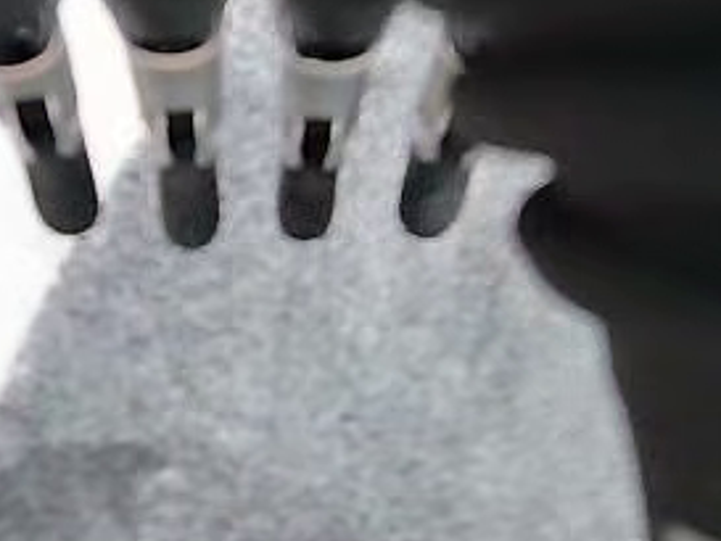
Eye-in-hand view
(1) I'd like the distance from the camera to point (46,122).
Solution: 0.164 m
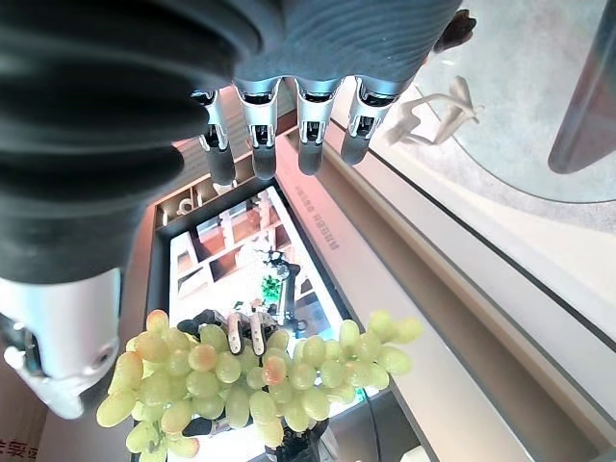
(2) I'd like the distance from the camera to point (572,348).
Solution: 1.130 m
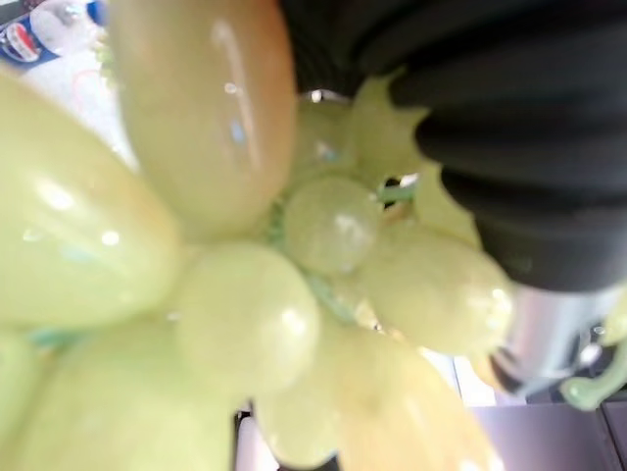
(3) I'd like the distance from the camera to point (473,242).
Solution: 0.067 m
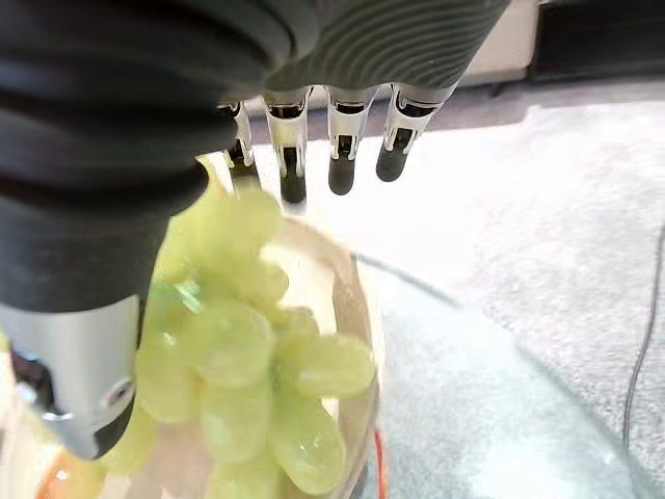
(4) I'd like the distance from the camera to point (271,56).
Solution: 0.063 m
